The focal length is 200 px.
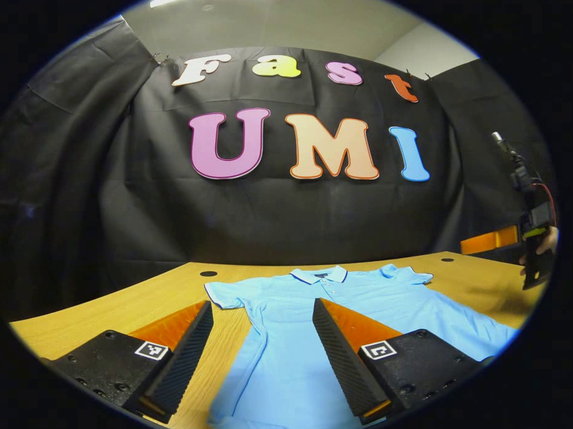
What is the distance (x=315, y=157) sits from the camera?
0.658m

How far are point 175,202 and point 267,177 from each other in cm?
34.0

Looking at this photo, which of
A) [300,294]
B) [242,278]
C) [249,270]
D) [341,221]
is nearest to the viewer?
[300,294]

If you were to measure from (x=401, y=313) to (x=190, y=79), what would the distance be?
1.143 metres

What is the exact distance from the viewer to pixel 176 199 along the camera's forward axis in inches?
24.49

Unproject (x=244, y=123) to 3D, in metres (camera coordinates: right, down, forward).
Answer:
(-0.144, -0.379, 0.642)

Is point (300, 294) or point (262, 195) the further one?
point (262, 195)

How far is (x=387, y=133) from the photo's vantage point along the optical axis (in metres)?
0.676

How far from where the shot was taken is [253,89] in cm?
64.9

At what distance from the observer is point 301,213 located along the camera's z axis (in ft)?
2.155

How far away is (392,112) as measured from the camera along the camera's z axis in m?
0.683

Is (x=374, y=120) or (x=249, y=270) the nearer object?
(x=249, y=270)

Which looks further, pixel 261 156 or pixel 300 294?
pixel 261 156

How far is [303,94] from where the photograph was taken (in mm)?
663

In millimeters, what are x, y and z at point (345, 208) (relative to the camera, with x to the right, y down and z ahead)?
(203, -22, 661)

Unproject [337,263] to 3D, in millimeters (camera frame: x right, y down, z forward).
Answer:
(184, 197, 669)

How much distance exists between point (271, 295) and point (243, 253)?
32.0 centimetres

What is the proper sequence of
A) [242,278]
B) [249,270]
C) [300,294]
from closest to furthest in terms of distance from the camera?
[300,294]
[242,278]
[249,270]

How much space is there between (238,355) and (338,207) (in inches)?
23.01

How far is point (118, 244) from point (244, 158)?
0.619 m

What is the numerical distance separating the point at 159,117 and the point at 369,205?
91.8 cm

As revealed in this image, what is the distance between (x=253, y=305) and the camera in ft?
0.995

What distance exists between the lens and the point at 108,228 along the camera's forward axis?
1.742 feet
